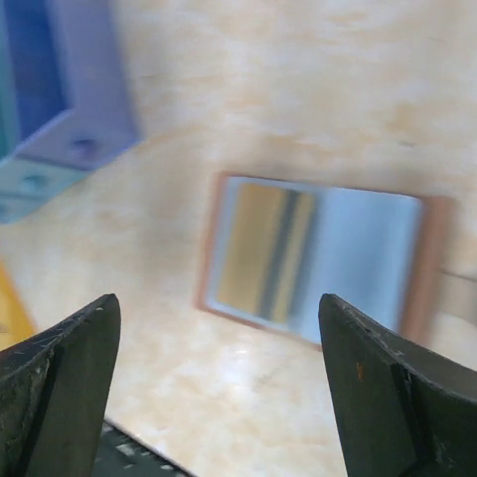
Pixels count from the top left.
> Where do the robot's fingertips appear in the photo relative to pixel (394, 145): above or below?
The robot's fingertips appear below pixel (394, 145) in the photo.
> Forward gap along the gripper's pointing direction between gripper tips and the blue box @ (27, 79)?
0.277 meters from the fingertips.
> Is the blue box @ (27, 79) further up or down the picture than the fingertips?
In the picture, the blue box @ (27, 79) appears further up.
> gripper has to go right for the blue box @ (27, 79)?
No.
